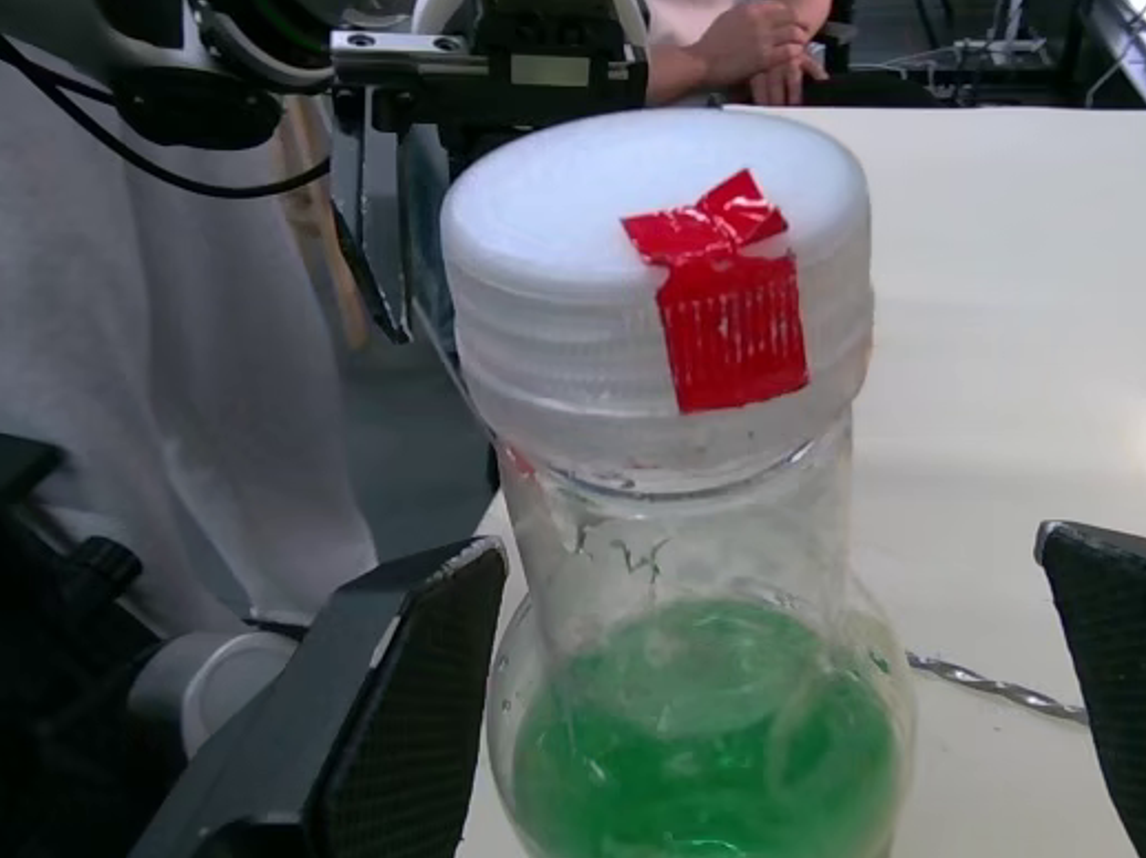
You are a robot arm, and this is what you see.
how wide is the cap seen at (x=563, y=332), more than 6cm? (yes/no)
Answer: No.
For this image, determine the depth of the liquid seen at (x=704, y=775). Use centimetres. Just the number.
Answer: 10.6
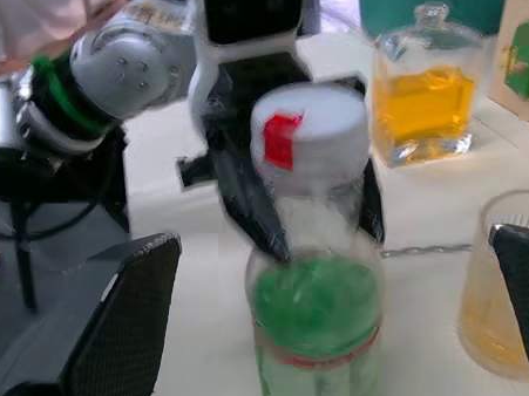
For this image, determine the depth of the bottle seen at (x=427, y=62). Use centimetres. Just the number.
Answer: 40.6
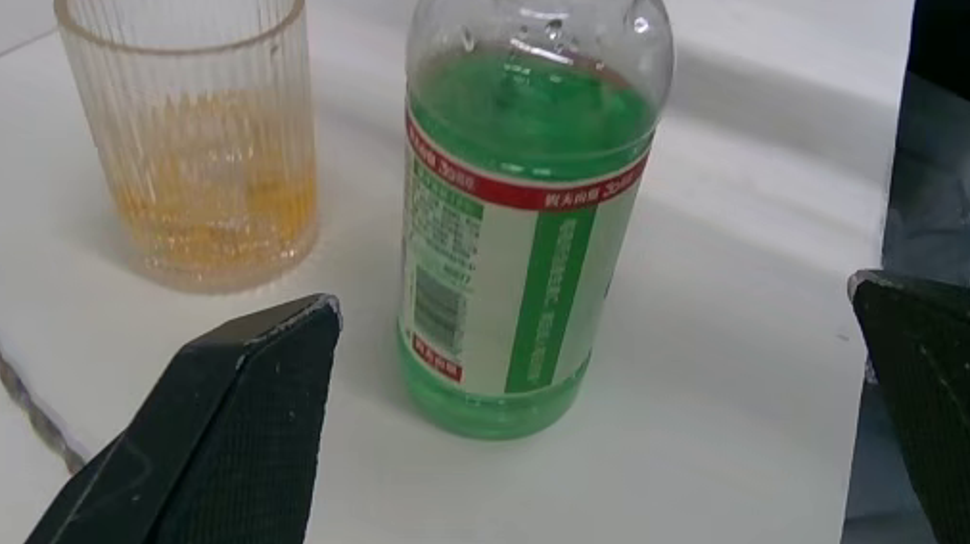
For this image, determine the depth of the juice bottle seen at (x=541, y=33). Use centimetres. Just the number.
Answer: 16.1
